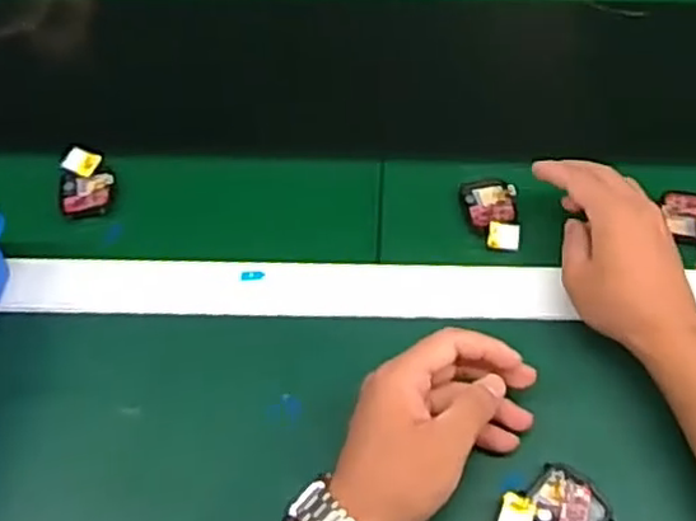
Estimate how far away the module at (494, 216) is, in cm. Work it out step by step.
Opposite edges: (491, 180), (491, 251)
Real span ≈ 5.2 cm
Span in the image = 251 - 180 = 71 px
Focal length ≈ 800 px
Depth = focal length * real span / span in the image = 800 * 5.2 / 71 = 58.6 cm
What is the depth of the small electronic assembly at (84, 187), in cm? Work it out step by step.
Opposite edges: (77, 146), (77, 219)
Real span ≈ 5.4 cm
Span in the image = 219 - 146 = 73 px
Depth = focal length * real span / span in the image = 800 * 5.4 / 73 = 59.2 cm
